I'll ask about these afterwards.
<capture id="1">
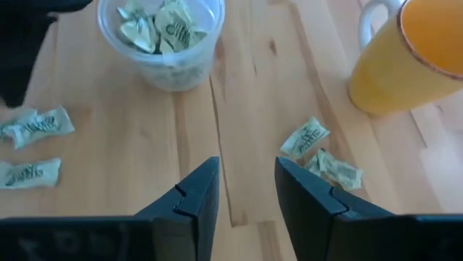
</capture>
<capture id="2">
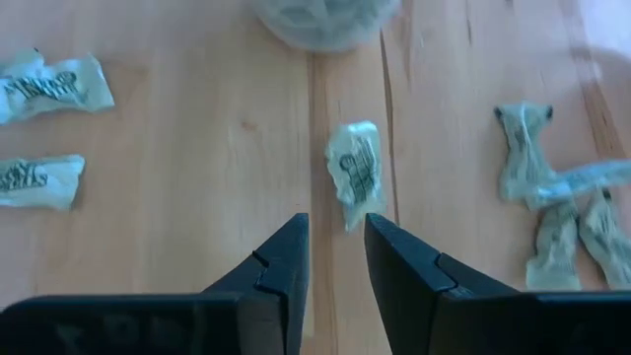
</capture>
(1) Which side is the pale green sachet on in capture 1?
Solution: Left
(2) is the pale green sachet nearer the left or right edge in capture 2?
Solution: Left
